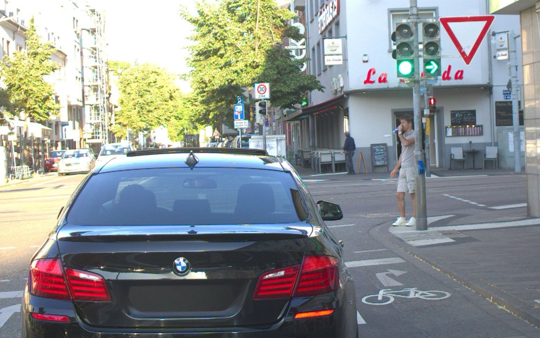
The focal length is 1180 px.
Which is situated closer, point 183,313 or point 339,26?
point 183,313

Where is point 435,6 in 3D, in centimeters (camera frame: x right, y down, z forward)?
(654, -636, 4676)

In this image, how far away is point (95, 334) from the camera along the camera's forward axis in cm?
571

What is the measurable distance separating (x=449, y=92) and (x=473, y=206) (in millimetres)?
24484

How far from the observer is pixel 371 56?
46.8 m

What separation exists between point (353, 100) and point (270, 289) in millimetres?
43903

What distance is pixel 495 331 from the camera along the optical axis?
29.5ft

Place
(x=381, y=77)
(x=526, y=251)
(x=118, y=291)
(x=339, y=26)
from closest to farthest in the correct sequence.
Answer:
(x=118, y=291) → (x=526, y=251) → (x=381, y=77) → (x=339, y=26)

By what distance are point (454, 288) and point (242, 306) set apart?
20.1 ft

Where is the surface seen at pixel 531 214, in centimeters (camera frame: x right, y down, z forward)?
(444, 76, 2011)

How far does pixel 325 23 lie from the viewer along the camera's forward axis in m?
61.7

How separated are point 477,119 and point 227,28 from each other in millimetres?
11017

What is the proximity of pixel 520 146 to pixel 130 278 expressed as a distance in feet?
139

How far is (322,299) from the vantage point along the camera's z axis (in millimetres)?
5904

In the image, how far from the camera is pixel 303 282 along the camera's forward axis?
5768 millimetres

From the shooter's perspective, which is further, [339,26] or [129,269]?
[339,26]

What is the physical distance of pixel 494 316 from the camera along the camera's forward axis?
9.71 meters

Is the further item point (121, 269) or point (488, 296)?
point (488, 296)

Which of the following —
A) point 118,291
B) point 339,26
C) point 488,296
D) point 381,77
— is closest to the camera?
point 118,291

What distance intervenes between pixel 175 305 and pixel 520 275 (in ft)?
21.9

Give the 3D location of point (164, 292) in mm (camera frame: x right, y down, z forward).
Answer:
(-513, 594, 5763)

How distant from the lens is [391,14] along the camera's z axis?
1840 inches

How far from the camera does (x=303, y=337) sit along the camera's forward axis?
18.8 feet
